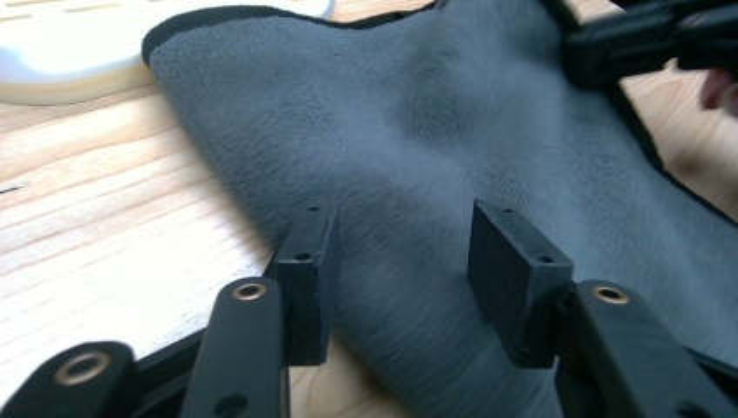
Operator: Tell me how far into the scene the point at [169, 265] sits, measured from the camera.
Robot: 11.4 centimeters
Operator: In this picture, how far from the camera is the point at [684, 256]?
Robot: 15.6 centimeters
Operator: please estimate depth for the point at [152, 262]
Robot: 11.3 centimeters
Operator: Between the point at [684, 256] and the point at [58, 300], how far is it?
Robot: 22.2 centimeters
Operator: Tell me how far it is between the point at [242, 47] and the point at [152, 262].
Robot: 7.9 centimeters
Operator: For this image, is the point at [58, 300] less than 20 centimeters away from the camera? Write 1 for yes and 0 for no.
Robot: 1
Operator: Work out how far the point at [58, 192] is from the camera's viewpoint.
Robot: 11.9 centimeters
Operator: How far does the camera sit from the point at [643, 35]?
Robot: 17.1 centimeters
